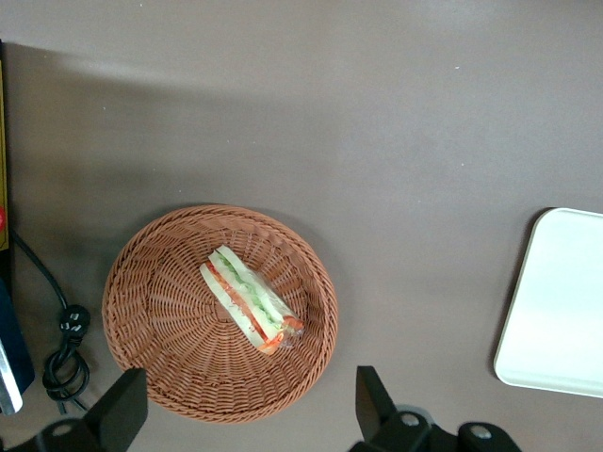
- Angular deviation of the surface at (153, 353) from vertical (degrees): 34 degrees
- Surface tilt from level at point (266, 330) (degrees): 39 degrees
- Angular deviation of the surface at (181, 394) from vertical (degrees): 37 degrees
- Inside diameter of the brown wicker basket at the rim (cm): 27.4 cm
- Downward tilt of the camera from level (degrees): 80 degrees
